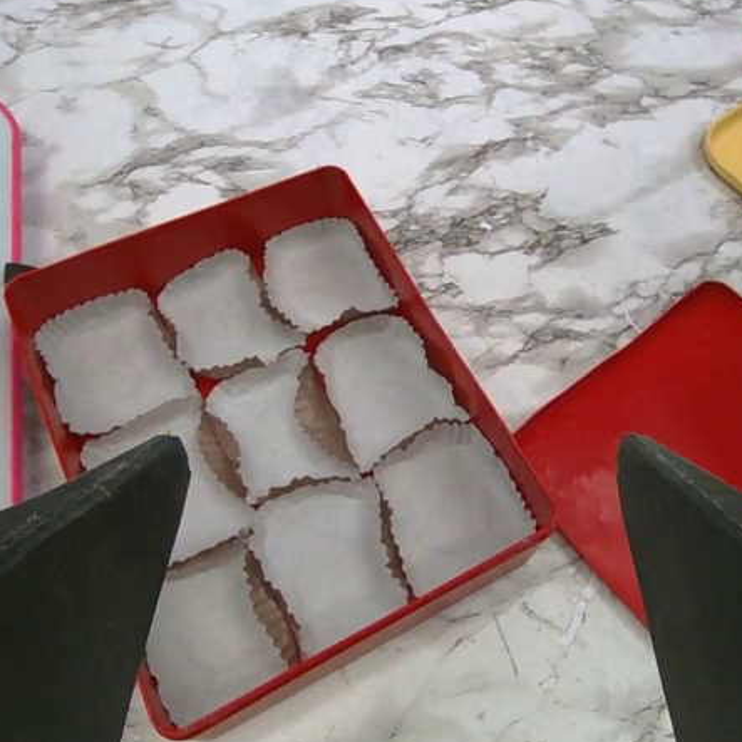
Input: Along the horizontal axis, is the red lid to the left of the gripper?
Output: No
Input: In terms of the image's left and right, which way does the red box seen at (134, 262) go to reach the red lid?
Output: right
Input: In the image, going from the red lid to the red box seen at (134, 262), is the direction up or down?
Output: up
